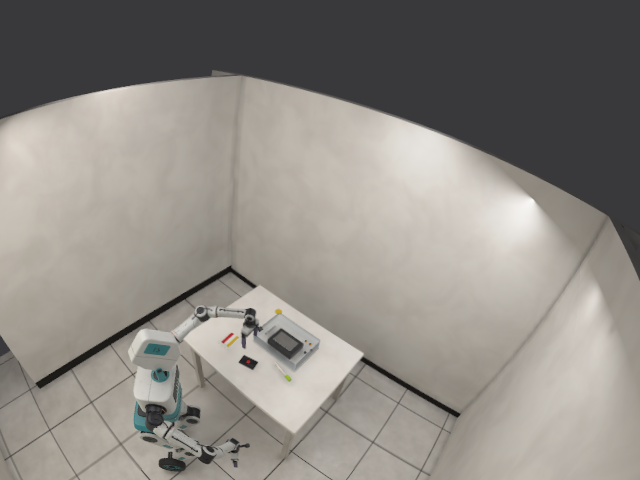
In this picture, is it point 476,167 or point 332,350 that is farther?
point 332,350

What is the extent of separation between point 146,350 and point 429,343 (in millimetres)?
2204

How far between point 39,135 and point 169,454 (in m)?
2.40

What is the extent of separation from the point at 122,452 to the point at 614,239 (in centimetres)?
361.9

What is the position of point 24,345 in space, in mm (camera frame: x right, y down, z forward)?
(-2425, 866, 1861)

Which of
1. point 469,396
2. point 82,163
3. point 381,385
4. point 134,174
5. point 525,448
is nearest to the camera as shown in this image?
point 525,448

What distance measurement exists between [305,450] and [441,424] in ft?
4.30

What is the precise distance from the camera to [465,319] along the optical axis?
2.34 meters

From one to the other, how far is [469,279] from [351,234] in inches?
39.44

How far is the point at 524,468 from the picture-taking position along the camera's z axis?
999 millimetres

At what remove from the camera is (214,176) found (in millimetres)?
3045

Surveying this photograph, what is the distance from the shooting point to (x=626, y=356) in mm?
760

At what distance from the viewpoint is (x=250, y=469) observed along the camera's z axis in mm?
2108

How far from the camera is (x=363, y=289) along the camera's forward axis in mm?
2837

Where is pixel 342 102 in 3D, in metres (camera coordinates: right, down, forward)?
(0.163, -0.996, 2.262)

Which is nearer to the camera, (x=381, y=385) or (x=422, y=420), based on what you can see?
(x=422, y=420)

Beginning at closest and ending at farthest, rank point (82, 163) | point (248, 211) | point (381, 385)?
point (82, 163) < point (381, 385) < point (248, 211)

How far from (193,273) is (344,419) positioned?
7.033 feet

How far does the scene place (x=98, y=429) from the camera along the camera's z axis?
2.01 meters

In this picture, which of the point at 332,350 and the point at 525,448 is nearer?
the point at 525,448

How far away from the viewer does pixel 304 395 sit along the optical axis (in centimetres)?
203.6

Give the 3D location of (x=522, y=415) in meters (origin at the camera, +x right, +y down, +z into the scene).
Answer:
(1.097, 0.951, 1.391)

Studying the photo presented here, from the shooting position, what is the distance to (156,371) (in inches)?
54.97
